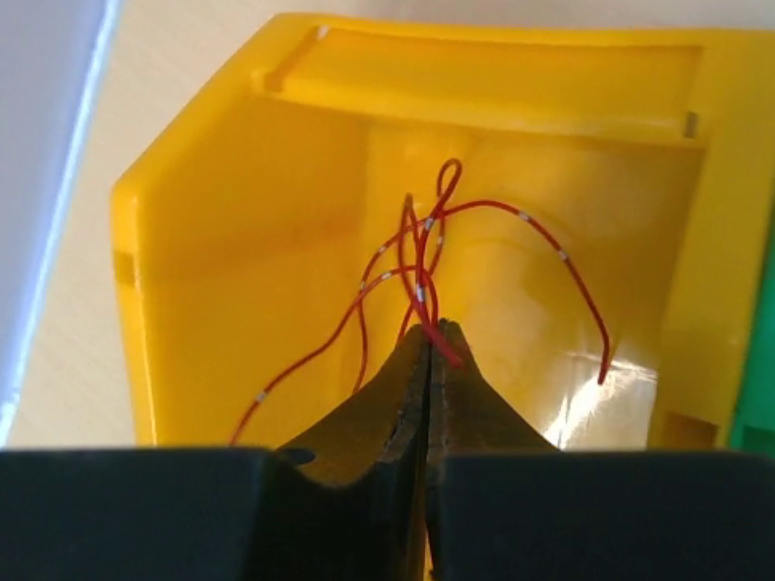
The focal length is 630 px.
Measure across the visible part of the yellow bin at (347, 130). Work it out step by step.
Real size ≈ 12.2 cm
Opposite edges: (113, 228), (765, 233)
Size in the image = √((765 − 113)² + (233 − 228)²) = 652 px
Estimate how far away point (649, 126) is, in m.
0.112
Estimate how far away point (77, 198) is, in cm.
25.8
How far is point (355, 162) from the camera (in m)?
0.183
